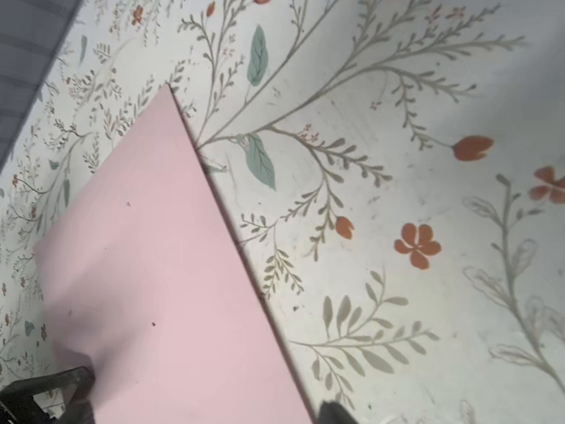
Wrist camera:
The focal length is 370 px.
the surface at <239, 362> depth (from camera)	0.216 m
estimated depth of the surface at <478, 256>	0.154 m
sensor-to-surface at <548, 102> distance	0.144 m
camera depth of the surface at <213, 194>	0.228 m
